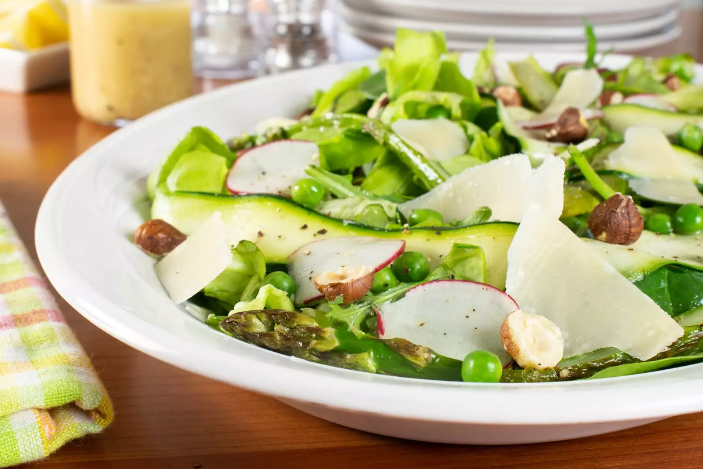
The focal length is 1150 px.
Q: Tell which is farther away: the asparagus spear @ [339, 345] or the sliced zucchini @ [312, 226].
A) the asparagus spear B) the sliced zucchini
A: B
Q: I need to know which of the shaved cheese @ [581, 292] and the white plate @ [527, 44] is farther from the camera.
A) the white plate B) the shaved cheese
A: A
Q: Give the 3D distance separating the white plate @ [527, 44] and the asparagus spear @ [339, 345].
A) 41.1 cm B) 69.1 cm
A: A
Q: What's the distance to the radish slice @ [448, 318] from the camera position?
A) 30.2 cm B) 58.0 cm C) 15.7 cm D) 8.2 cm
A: A
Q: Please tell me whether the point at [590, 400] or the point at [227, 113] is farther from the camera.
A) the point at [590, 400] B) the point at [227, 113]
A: B
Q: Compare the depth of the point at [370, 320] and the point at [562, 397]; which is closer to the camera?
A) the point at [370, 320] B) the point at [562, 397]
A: B
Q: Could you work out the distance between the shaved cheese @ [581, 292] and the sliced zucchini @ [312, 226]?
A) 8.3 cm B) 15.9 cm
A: A
